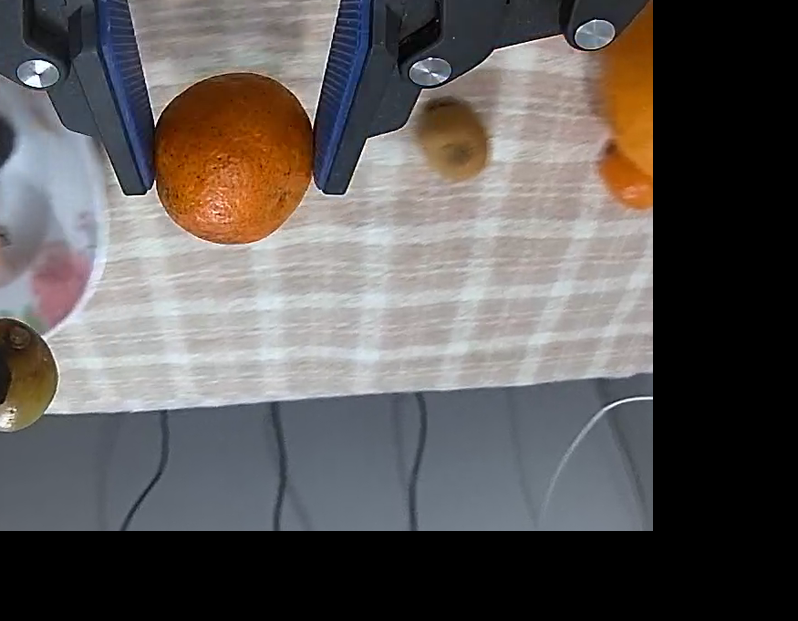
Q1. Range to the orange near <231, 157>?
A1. around 110 millimetres

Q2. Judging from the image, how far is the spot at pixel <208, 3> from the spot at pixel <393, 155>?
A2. around 89 millimetres

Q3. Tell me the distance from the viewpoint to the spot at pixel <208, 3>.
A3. around 166 millimetres

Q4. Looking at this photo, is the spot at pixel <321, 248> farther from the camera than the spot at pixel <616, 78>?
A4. yes

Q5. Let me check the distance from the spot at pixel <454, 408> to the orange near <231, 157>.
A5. around 459 millimetres

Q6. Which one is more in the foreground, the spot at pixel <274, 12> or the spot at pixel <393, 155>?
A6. the spot at pixel <274, 12>

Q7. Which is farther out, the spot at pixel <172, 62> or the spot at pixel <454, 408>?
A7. the spot at pixel <454, 408>

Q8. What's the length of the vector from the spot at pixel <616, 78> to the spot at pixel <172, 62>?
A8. around 152 millimetres

